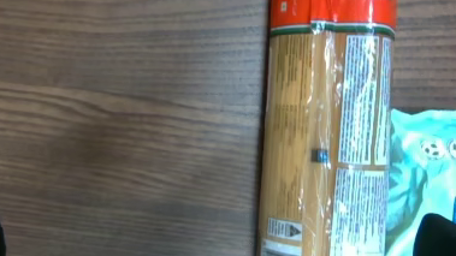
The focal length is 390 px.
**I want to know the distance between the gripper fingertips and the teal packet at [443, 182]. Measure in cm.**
21.1 cm

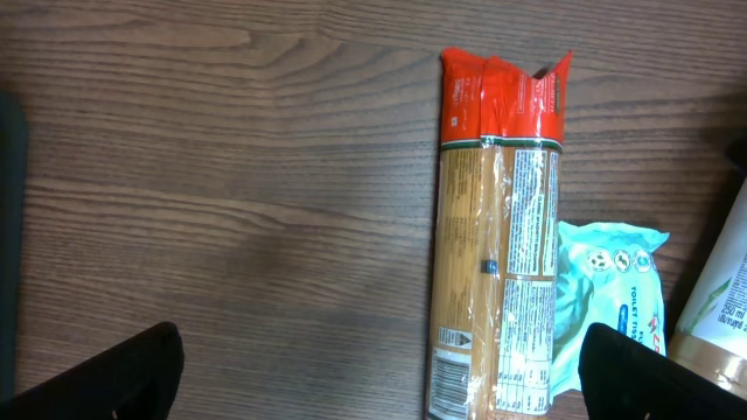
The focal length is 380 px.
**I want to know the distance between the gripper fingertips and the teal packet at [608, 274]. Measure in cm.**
21.1 cm

